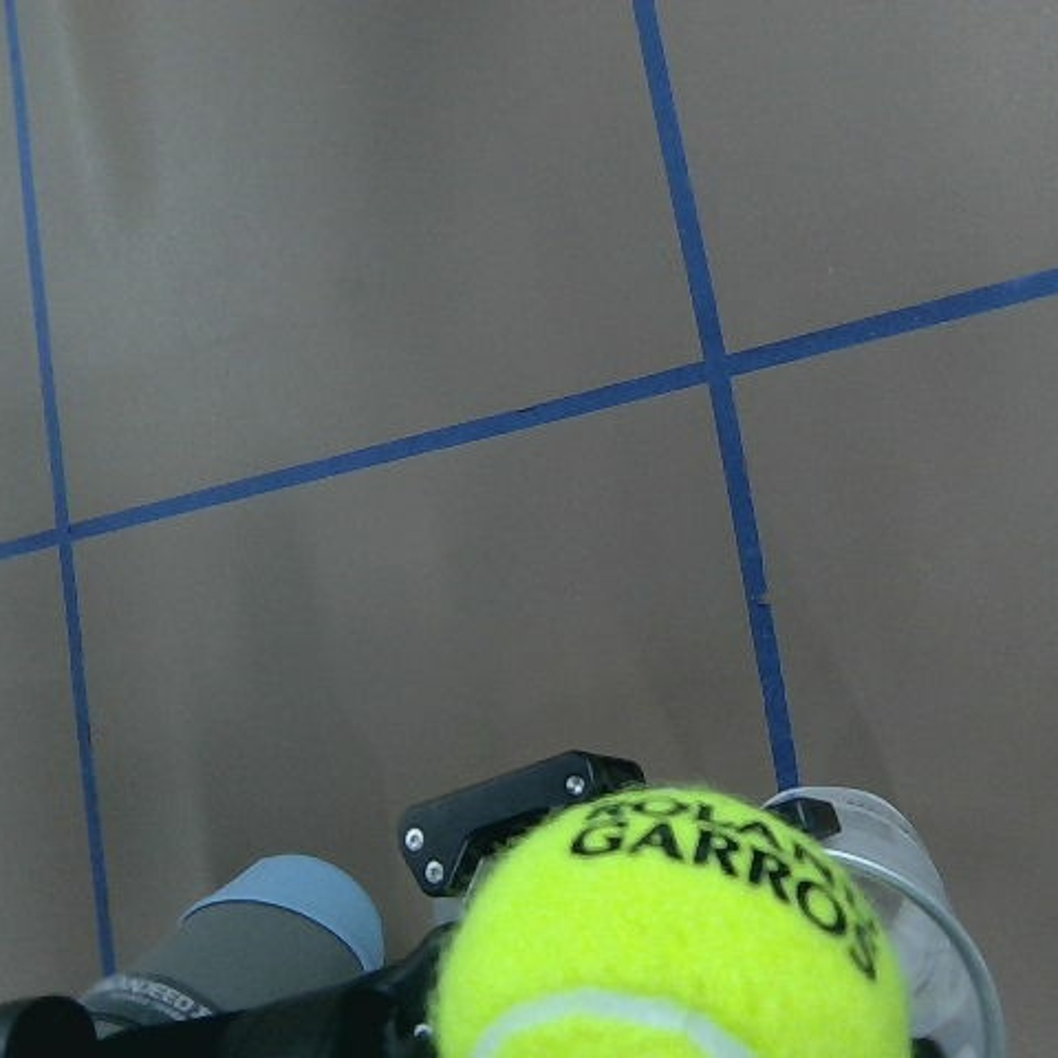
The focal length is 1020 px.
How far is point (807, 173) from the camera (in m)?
0.437
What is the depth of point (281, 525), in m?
0.539
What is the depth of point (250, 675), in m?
0.543
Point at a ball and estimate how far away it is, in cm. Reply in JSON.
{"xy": [657, 924], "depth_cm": 14.2}
